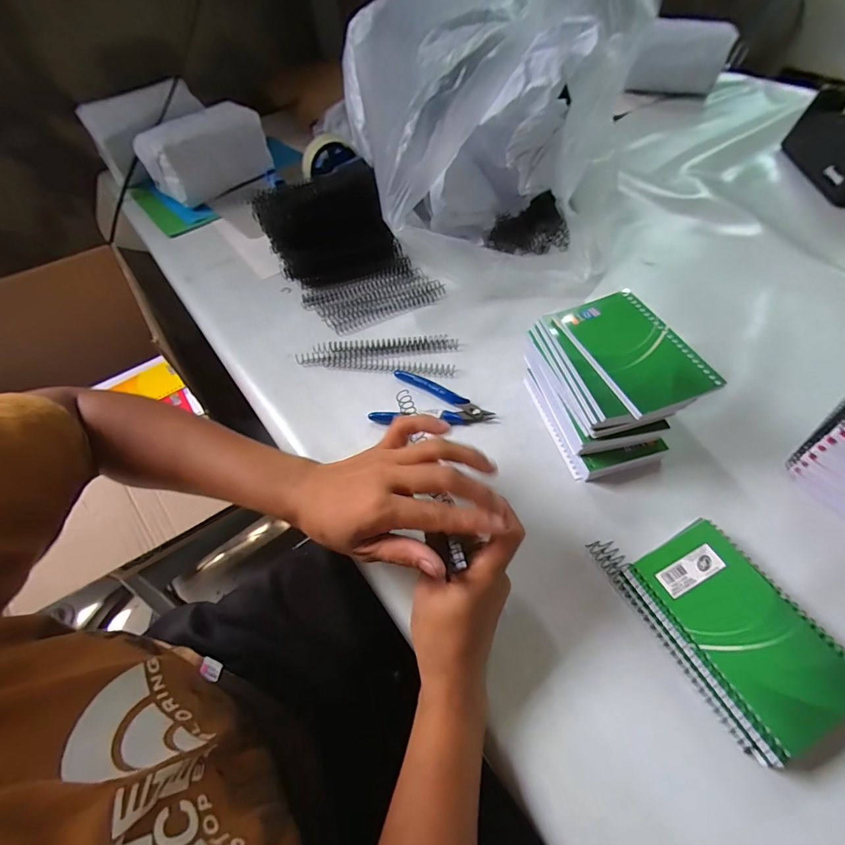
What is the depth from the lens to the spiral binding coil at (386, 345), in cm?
49.7
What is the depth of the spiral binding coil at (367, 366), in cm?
48.2
